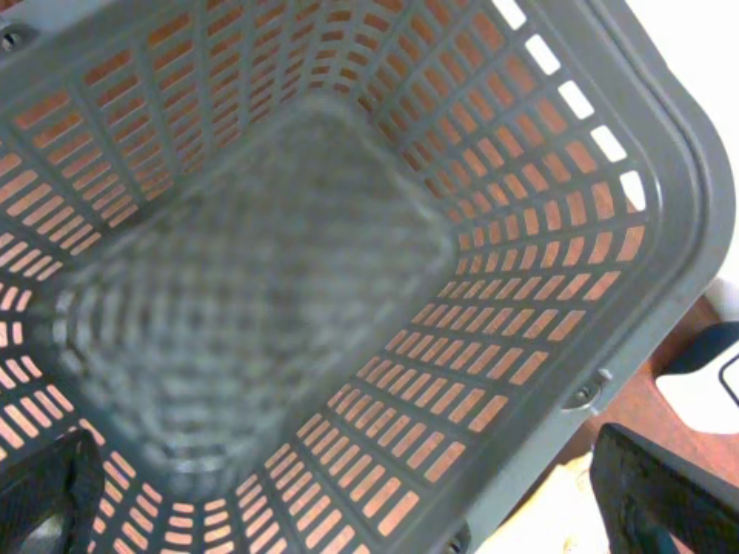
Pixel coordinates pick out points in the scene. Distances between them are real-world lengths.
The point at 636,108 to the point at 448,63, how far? 0.139 m
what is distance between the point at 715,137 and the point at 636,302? 0.104 m
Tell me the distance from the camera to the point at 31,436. 0.318 m
